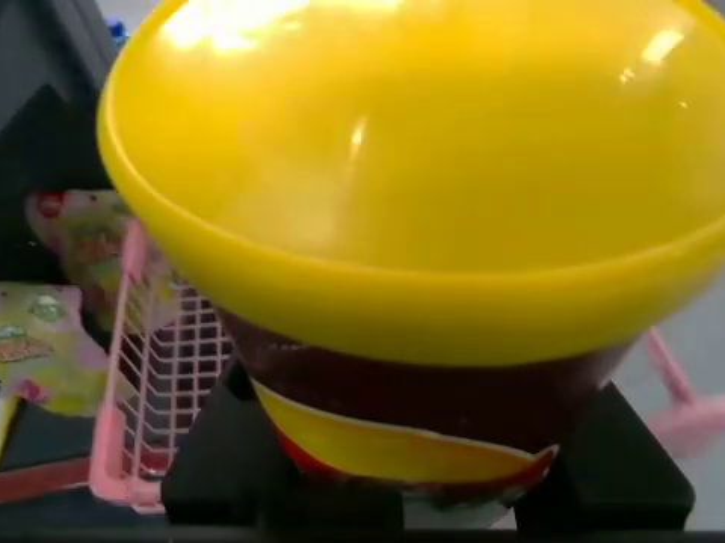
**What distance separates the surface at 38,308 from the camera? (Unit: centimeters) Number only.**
52.9

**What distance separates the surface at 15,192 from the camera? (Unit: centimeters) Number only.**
63.7

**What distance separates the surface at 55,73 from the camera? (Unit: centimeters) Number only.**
47.8

